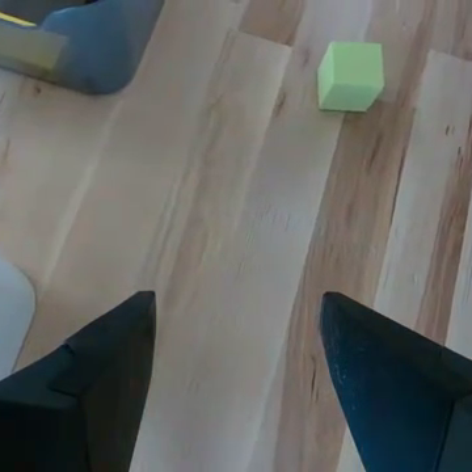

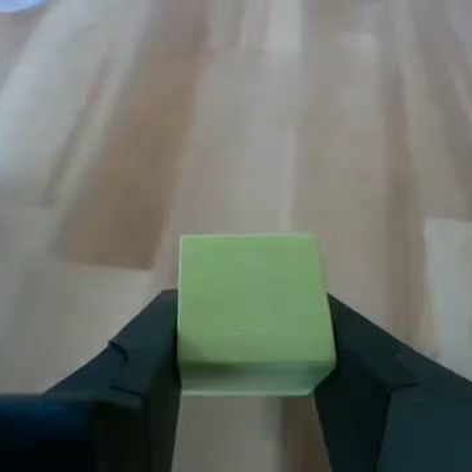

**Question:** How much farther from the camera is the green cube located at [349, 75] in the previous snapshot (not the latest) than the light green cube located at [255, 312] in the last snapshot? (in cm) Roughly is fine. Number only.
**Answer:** 16

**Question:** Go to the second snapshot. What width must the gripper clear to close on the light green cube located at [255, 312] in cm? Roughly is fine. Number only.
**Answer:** 3

